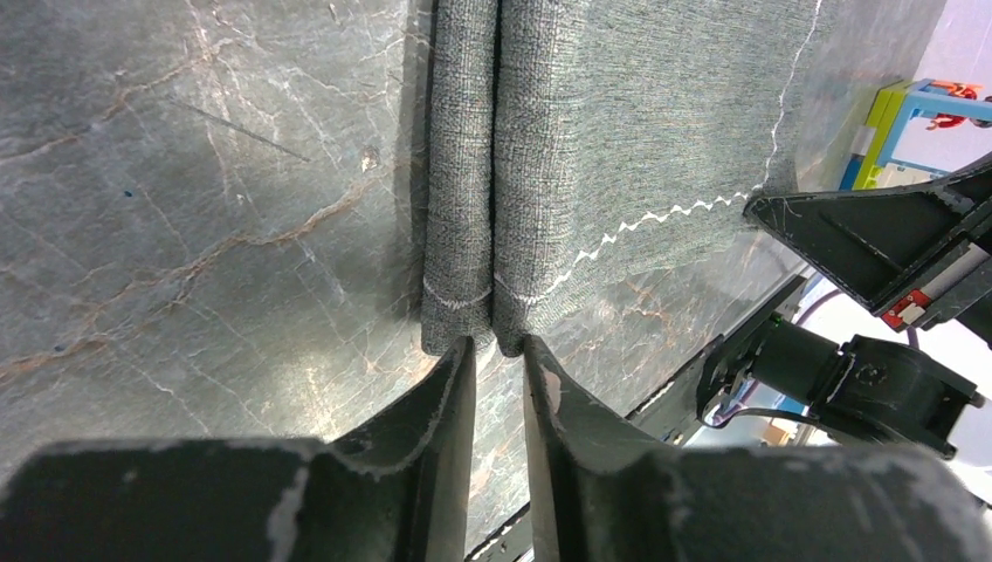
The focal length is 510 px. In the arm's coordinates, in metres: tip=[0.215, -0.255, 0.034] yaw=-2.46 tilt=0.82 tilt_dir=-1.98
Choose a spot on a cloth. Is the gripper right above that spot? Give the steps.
Cloth: at (635, 94)
Spot straight below the gripper: (468, 327)
Gap right in the picture ≈ 0.088 m
Gap up in the picture ≈ 0.056 m
Picture right, in the arm's axes = (cos(yaw), sin(yaw)) = (cos(-2.46), sin(-2.46)) = (-0.777, -0.630)
Picture up, in the arm's axes = (-sin(yaw), cos(yaw)) = (0.630, -0.777)
Move = gap right × picture right + gap up × picture up = 0.088 × (-0.777, -0.630) + 0.056 × (0.630, -0.777) = (-0.033, -0.099) m
New position = tip + move = (0.215, -0.255) + (-0.033, -0.099) = (0.182, -0.354) m
Distance to move = √((-0.033)² + (-0.099)²) = 0.104 m
Lined up (within 0.02 m)? 0.104 ≥ 0.02, so no
